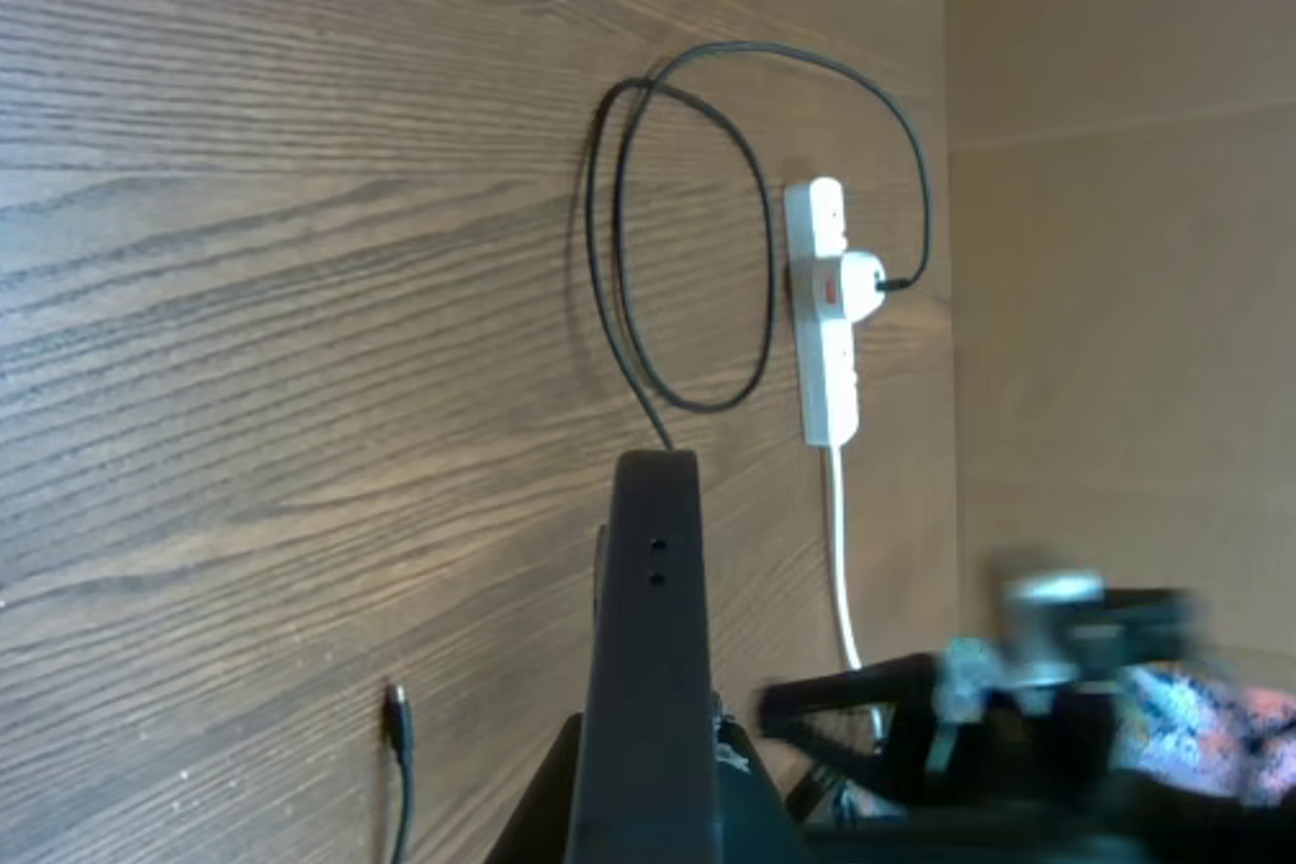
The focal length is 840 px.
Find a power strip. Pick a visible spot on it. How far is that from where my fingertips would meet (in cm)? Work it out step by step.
Where the fingertips would meet: pixel (658, 759), depth: about 9.5 cm
Power strip: pixel (837, 273), depth: about 61.0 cm
Ahead = object depth - fingertip depth = 61.0 - 9.5 = 51.5 cm
Right of the fingertips: about 12.5 cm
Down from the fingertips: about -17.3 cm
Total distance = sqrt(ahead^2 + right^2 + down^2) = sqrt(51.5^2 + 12.5^2 + (-17.3)^2) = 55.7 cm
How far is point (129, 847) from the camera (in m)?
0.283
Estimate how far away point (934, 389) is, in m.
0.936
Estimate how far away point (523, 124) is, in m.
0.411
